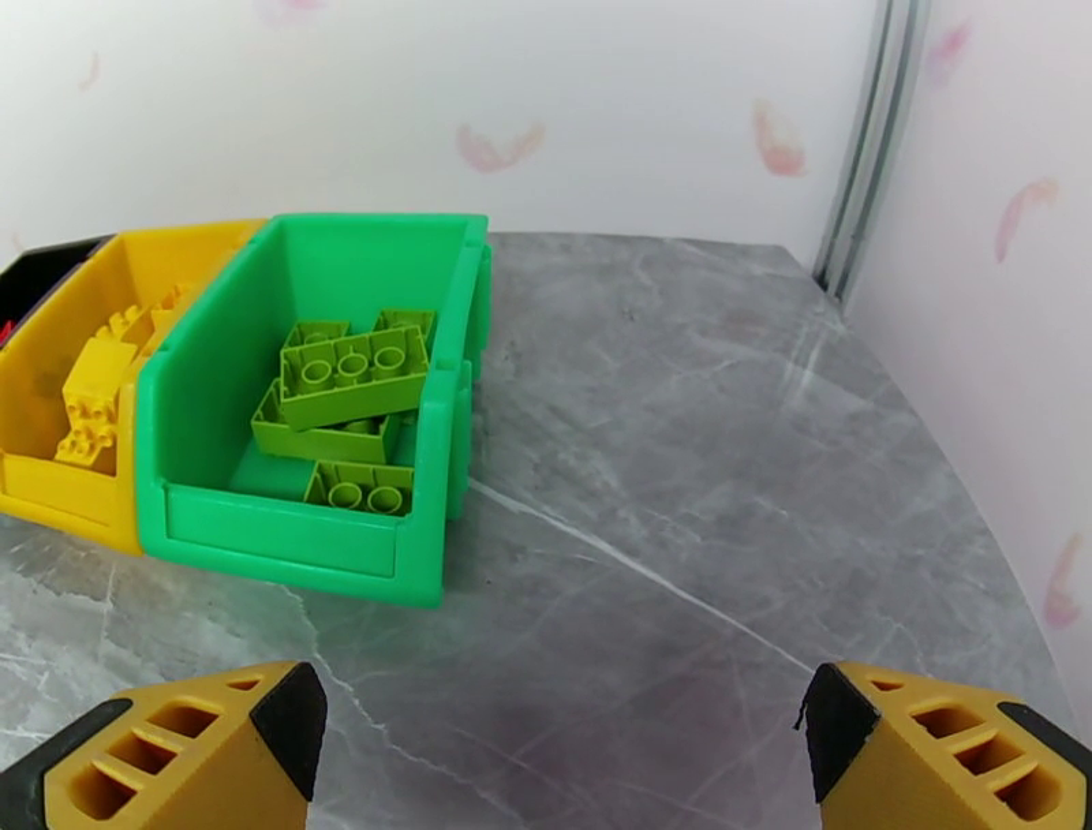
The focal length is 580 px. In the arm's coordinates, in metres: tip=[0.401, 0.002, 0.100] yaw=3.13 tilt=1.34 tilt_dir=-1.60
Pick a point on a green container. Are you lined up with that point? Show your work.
Green container: at (295, 541)
Where the gripper would land if lowered vertically: (541, 802)
Offset right in the picture ≈ -0.085 m
Offset up in the picture ≈ 0.068 m
Picture right, in the arm's axes = (cos(yaw), sin(yaw)) = (cos(3.13), sin(3.13)) = (-1.000, 0.012)
Picture up, in the arm's axes = (-sin(yaw), cos(yaw)) = (-0.012, -1.000)
Move = offset right × picture right + offset up × picture up = -0.085 × (-1.000, 0.012) + 0.068 × (-0.012, -1.000) = (0.084, -0.069) m
Target = tip + move = (0.401, 0.002) + (0.084, -0.069) = (0.485, -0.067) m
Length of the move = √(0.084² + (-0.069)²) = 0.109 m
Lined up (within 0.02 m)? 0.109 ≥ 0.02, so no
